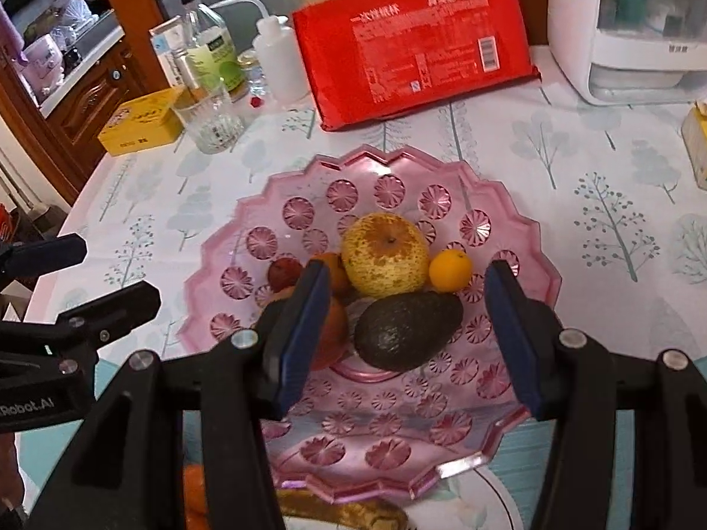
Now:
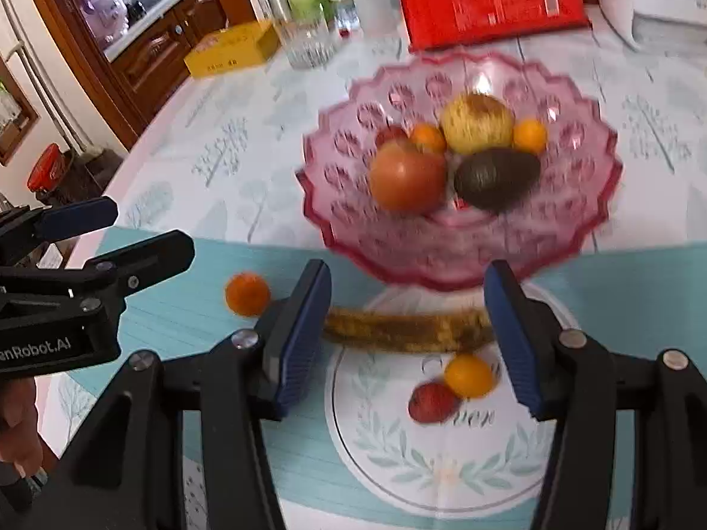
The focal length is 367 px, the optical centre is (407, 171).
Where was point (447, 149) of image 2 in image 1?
[348, 291]
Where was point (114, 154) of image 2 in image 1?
[60, 210]
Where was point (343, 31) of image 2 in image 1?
[254, 99]
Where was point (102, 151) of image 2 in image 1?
[48, 208]
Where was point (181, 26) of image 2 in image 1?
[119, 71]
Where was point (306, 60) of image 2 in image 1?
[213, 139]
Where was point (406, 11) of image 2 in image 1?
[312, 82]
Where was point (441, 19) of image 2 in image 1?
[354, 91]
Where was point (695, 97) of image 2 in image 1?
[666, 164]
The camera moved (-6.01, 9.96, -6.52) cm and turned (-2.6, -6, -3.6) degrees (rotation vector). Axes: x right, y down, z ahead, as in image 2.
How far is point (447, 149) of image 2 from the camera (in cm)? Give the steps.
Same point in image 1: (348, 291)
Lens distortion: small
Corrected for the turn = (348, 291) rotated by (2.6, 6, 3.6) degrees = (381, 269)
Shift in y = 269 - 149 = 120 px
Pixels from centre = 269 - 171 = 98 px
Depth = (focal length · move down - pixels from centre · move ahead) / shift = (367 · 9.96 - 98 · (-6.52)) / 120 = (3655.32 - (-638.96)) / 120 = 4294.28 / 120 = 35.8 cm
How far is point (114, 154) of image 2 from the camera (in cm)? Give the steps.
Same point in image 1: (60, 210)
Lens distortion: too large to triangulate
Estimated depth ≈ 118.8 cm
